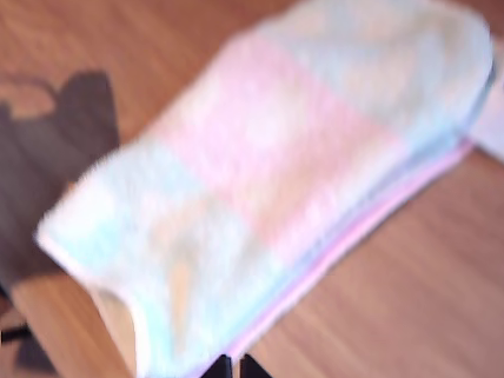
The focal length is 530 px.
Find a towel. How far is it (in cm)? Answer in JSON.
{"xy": [330, 110], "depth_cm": 26.7}
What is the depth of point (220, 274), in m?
0.254
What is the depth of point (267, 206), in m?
0.267
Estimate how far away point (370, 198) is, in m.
0.255
